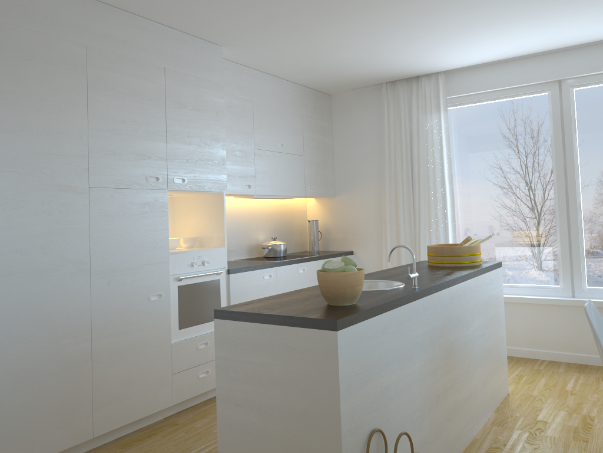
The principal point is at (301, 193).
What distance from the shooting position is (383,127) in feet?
17.9

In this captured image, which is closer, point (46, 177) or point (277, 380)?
point (277, 380)

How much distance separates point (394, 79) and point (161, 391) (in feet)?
11.9

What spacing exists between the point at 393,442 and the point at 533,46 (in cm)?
358

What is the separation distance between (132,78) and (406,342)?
2359mm

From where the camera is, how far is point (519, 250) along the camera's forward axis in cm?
483

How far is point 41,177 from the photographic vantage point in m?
2.85

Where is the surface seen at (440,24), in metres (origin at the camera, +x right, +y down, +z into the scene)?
(1.02, -1.24, 3.83)

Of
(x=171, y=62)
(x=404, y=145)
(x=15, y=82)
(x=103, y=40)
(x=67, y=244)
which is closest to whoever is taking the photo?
(x=15, y=82)

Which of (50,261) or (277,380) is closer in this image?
(277,380)

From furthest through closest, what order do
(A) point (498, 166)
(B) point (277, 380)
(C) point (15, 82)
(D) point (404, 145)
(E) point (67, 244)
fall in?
(D) point (404, 145) > (A) point (498, 166) > (E) point (67, 244) > (C) point (15, 82) > (B) point (277, 380)

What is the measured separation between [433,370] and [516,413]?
1235 mm

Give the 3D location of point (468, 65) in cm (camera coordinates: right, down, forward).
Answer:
(158, -121, 493)

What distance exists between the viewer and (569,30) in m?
4.06

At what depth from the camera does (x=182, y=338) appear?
3.64 meters

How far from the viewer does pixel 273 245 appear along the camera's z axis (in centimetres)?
511

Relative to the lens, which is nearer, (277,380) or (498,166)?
(277,380)

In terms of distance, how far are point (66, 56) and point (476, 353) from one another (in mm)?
3009

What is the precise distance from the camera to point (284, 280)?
4.63 meters

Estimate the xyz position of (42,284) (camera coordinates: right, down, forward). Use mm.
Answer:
(-1401, 491, 2815)

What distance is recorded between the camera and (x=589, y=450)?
2841 mm

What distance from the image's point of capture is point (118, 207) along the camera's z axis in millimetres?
3244

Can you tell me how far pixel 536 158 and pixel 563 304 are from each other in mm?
1304
